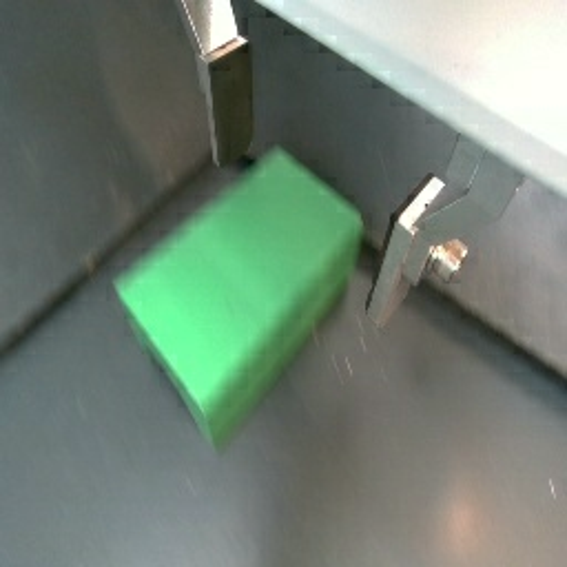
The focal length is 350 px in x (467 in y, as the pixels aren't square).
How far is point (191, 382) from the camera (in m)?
0.125
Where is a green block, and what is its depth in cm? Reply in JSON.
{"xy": [229, 297], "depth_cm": 14.3}
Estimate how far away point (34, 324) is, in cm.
17.0
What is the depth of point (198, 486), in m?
0.142
